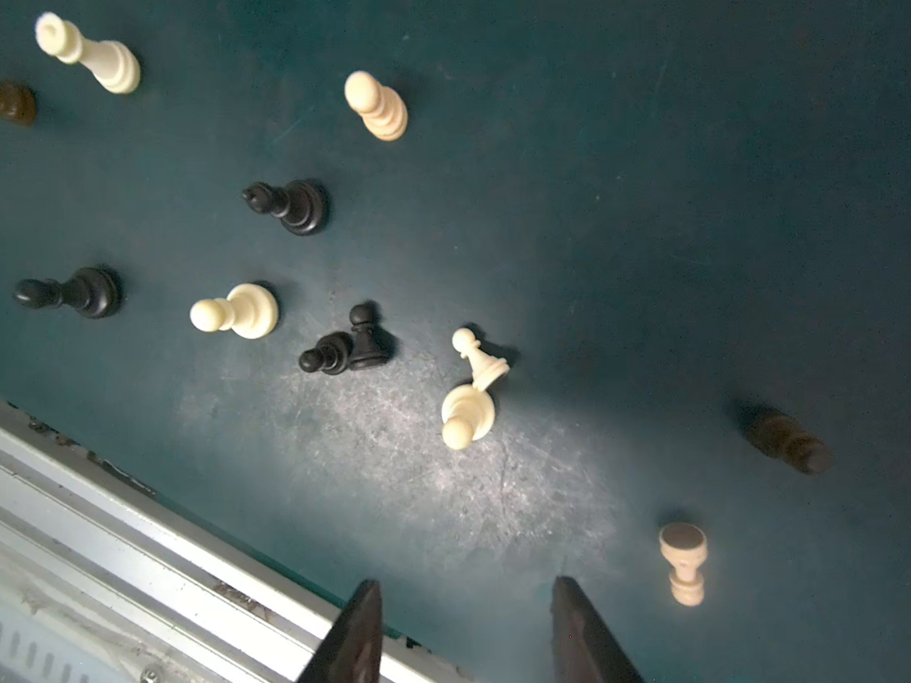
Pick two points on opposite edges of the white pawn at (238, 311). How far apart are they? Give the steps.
Real size ≈ 3.3 cm
Edge pixels: (190, 311), (277, 311)
Apparent size = 277 − 190 = 87 px
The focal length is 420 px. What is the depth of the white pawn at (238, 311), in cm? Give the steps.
Depth = focal length × real size / apparent size = 420 × 3.3 / 87 = 15.9 cm
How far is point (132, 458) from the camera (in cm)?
20.9
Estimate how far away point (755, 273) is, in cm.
15.2
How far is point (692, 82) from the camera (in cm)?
14.5
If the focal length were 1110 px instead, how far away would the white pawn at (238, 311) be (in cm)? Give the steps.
Depth = focal length × real size / apparent size = 1110 × 3.3 / 87 = 42.1 cm
